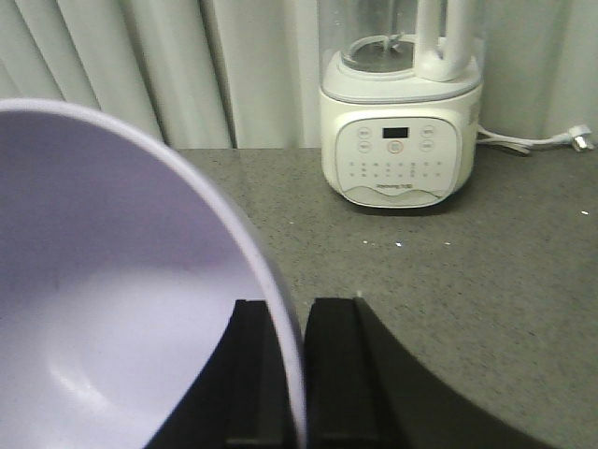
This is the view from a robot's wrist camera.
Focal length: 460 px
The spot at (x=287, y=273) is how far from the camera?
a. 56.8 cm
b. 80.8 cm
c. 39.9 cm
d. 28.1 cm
a.
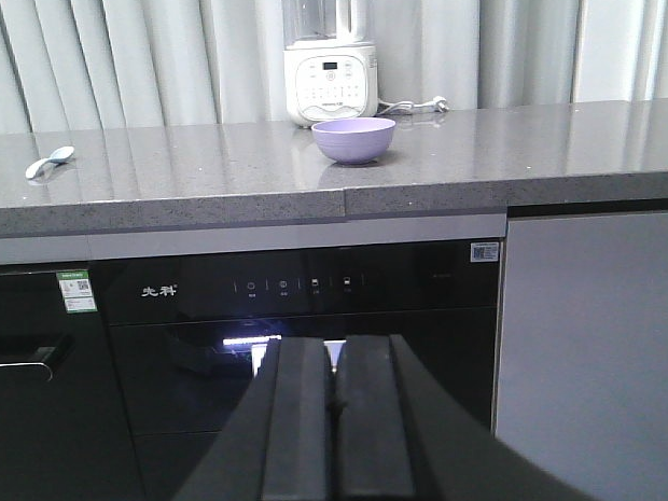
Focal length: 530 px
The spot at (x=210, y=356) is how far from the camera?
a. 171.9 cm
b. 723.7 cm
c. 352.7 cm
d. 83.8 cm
d.
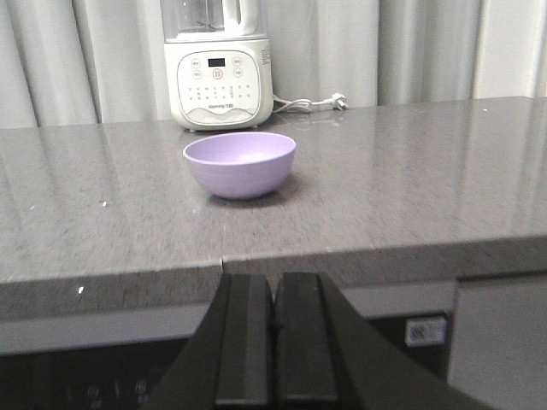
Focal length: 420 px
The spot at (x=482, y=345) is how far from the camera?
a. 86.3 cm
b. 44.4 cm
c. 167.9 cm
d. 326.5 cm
b.
